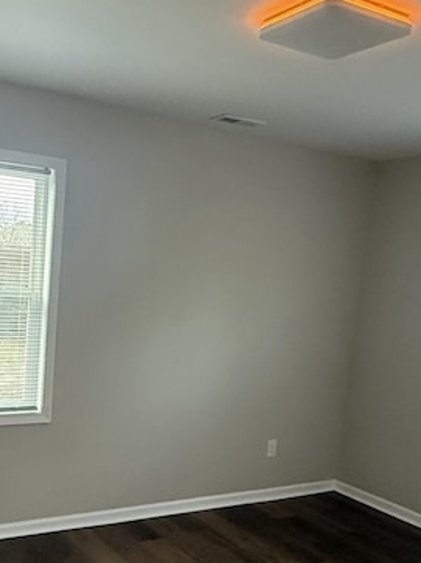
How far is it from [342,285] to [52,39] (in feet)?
9.53

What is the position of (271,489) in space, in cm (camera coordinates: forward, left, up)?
(461, -43, -152)

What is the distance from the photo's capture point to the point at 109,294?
3.73 m

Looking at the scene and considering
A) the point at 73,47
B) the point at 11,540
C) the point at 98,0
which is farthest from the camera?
the point at 11,540

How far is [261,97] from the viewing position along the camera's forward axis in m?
3.42

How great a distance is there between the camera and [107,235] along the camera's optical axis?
372 centimetres

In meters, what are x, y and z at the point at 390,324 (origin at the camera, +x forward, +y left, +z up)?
(4.76, -1.25, -0.33)

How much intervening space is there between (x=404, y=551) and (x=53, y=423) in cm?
226

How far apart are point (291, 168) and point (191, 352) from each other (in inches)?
56.3

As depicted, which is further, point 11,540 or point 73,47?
point 11,540

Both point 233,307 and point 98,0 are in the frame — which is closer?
point 98,0

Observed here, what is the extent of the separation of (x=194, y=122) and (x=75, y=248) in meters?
1.10

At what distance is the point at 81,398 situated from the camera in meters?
3.64

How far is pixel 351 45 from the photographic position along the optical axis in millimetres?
2429

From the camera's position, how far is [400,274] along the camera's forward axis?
15.6 ft

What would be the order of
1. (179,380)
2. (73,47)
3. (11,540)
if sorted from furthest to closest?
1. (179,380)
2. (11,540)
3. (73,47)

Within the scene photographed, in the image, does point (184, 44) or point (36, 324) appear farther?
point (36, 324)

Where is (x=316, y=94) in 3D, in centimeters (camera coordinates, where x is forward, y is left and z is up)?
(331, -48, 87)

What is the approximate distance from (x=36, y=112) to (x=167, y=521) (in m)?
2.53

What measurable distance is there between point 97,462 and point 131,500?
0.37m

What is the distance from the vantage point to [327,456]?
493cm

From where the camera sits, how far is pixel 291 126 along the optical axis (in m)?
4.05

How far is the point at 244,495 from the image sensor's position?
4.45 meters
